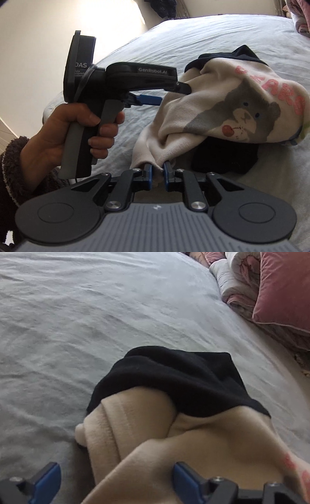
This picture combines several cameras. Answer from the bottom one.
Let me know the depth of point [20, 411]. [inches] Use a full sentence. The distance from the camera to point [20, 411] is 7.3 inches.
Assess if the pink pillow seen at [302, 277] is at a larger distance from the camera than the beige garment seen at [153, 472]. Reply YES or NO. YES
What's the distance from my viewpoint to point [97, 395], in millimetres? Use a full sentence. The distance between the lens and point [97, 395] is 203 millimetres.
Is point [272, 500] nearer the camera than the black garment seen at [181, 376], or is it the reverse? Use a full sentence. When point [272, 500] and the black garment seen at [181, 376] are compared by distance to the camera, the closer is point [272, 500].
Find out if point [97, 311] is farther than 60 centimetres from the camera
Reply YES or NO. NO
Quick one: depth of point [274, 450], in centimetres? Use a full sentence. The camera is separated from point [274, 450] by 16.4 centimetres.
